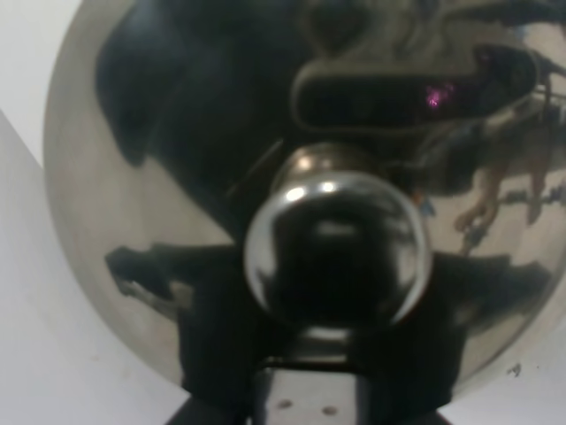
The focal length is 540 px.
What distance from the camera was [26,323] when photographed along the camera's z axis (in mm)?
331

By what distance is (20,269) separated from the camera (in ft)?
1.091

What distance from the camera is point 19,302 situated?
0.331 meters

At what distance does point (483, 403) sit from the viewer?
0.219 metres

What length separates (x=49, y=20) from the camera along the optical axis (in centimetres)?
25.6
